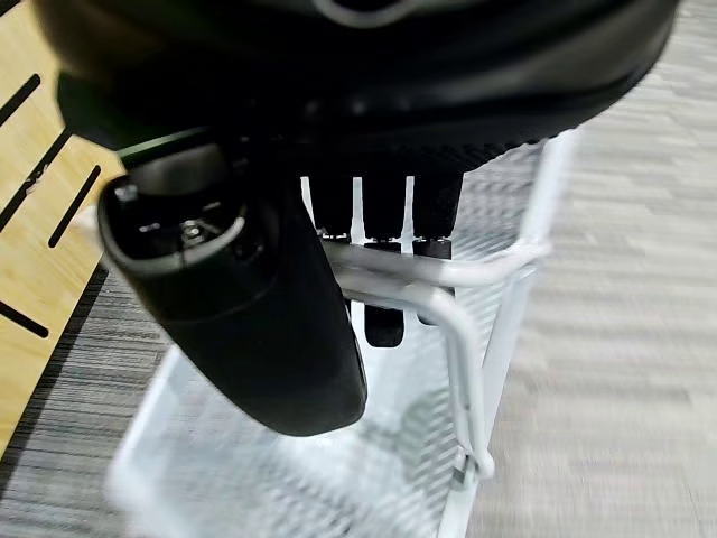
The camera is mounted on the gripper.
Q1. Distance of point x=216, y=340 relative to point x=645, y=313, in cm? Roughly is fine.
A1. I get 96 centimeters.

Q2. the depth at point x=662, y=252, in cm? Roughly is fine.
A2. I'd say 85 centimeters.

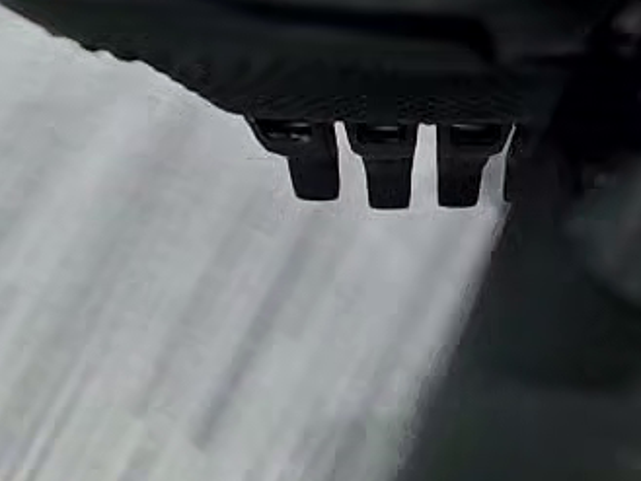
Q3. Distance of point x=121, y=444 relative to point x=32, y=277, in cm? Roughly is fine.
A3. I get 21 centimeters.

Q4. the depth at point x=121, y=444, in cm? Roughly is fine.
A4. I'd say 62 centimeters.

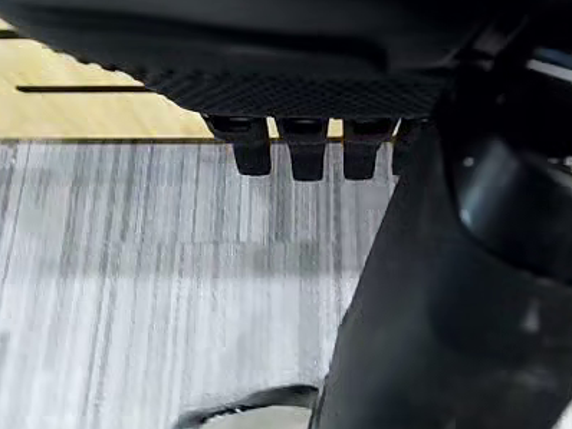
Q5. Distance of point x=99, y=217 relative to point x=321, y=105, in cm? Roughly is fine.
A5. I get 75 centimeters.

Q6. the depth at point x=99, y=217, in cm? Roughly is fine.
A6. I'd say 76 centimeters.

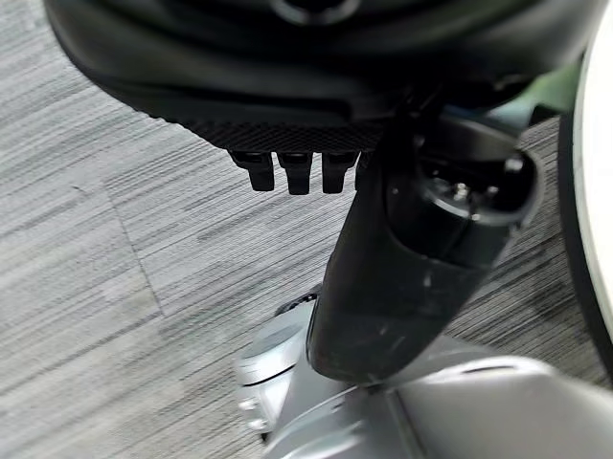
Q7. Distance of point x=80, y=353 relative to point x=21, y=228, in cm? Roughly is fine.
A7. I get 29 centimeters.

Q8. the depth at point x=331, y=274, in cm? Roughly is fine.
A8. I'd say 7 centimeters.

